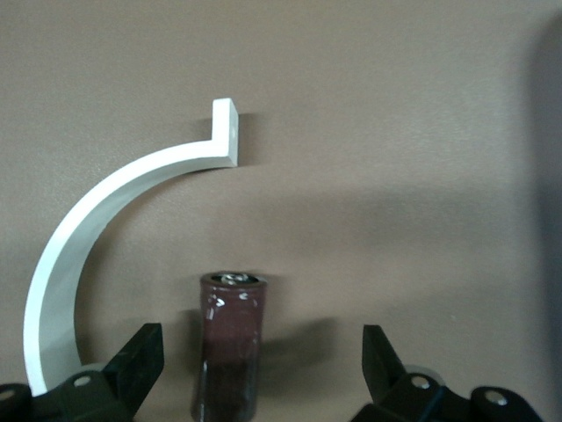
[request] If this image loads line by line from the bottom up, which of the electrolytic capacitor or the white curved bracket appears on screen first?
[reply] the electrolytic capacitor
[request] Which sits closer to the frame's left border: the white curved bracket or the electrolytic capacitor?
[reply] the white curved bracket
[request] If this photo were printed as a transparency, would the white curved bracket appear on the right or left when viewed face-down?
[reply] right
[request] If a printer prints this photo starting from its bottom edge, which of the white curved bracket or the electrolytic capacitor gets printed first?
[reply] the electrolytic capacitor
